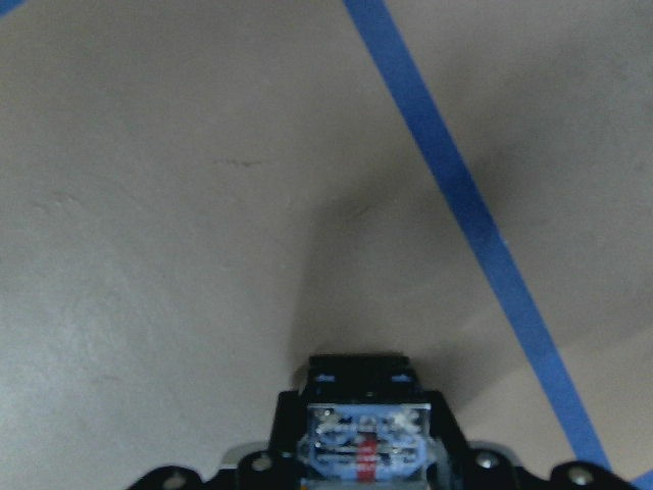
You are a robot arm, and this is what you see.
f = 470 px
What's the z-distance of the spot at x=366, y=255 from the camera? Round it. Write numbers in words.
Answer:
Fifteen centimetres
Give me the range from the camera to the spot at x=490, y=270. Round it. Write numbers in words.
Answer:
Fifteen centimetres
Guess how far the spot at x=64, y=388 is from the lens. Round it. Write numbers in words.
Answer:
Fifteen centimetres
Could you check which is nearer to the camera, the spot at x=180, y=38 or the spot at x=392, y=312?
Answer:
The spot at x=180, y=38
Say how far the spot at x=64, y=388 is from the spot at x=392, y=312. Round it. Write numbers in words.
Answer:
Eleven centimetres
